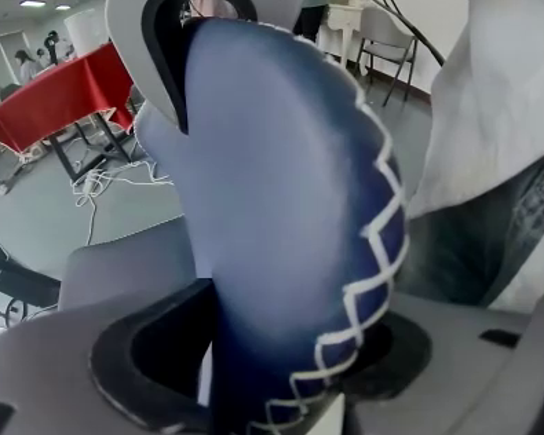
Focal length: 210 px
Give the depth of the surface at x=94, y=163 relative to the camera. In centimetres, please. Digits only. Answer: 121.3
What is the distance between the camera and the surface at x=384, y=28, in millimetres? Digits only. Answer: 1049
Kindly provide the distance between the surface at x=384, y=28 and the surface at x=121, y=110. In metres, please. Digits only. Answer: 1.890
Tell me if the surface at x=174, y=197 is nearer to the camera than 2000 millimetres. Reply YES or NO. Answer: YES
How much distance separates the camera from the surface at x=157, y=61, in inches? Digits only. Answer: 3.1
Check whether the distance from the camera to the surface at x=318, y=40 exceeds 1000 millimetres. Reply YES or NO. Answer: YES
